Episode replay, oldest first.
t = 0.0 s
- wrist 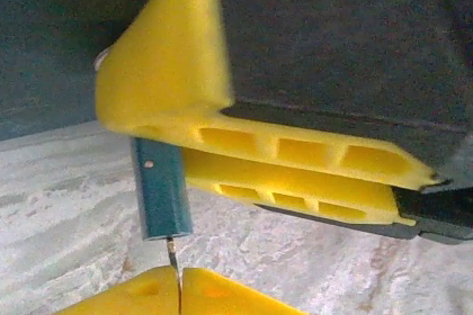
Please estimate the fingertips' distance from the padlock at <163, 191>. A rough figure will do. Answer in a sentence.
The padlock at <163, 191> sits 2 centimetres from the gripper's fingertips.

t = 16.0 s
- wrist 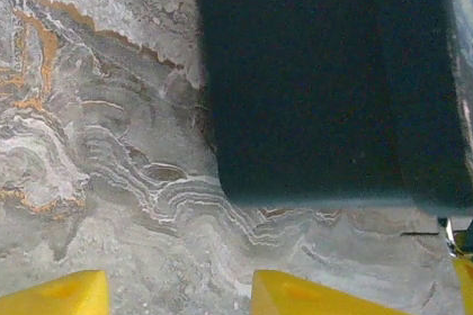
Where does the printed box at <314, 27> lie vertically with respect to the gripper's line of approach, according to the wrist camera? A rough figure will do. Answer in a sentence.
The up/down offset of the printed box at <314, 27> from the tool axis, in the tool frame, is 5 centimetres up.

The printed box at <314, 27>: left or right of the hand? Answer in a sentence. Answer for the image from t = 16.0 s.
For alignment with the printed box at <314, 27>, the direction of travel is right.

